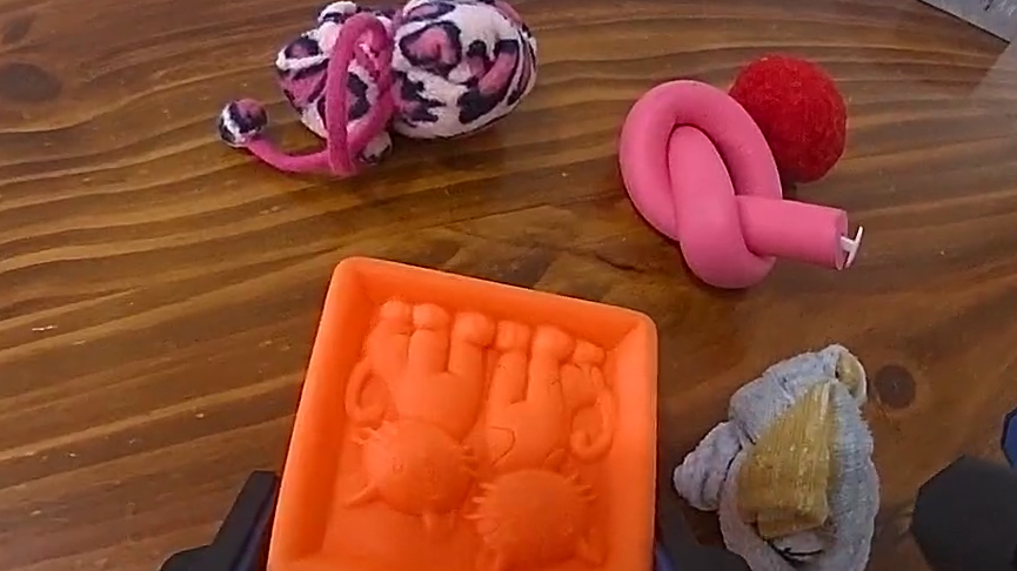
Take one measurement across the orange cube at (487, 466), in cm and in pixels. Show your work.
Real size ~ 5.3 cm
Endpoints: (293, 433), (654, 495)
Apparent size = sqrt((654 - 293)**2 + (495 - 433)**2) = 366 px
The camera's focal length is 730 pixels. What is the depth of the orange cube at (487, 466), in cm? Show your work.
Depth = focal length * real size / apparent size = 730 * 5.3 / 366 = 10.6 cm
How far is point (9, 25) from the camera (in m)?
0.202
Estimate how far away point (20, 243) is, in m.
0.162
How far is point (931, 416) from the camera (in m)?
0.183
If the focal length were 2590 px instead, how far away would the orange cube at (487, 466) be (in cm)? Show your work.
Depth = focal length * real size / apparent size = 2590 * 5.3 / 366 = 37.5 cm
